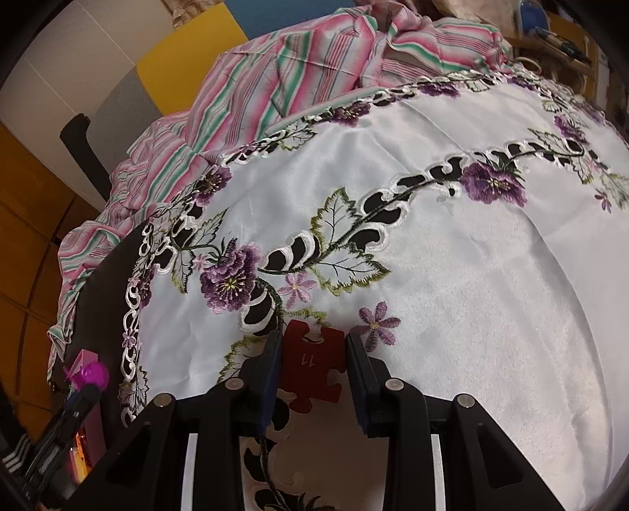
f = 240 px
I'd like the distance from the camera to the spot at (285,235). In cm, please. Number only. 19.4
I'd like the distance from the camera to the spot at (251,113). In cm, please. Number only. 40.6
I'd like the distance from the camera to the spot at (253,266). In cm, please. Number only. 19.1
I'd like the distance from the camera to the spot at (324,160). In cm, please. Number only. 21.9
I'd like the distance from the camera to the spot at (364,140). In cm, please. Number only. 21.4
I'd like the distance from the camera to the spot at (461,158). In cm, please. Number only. 16.4
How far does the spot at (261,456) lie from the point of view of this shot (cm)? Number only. 11.8
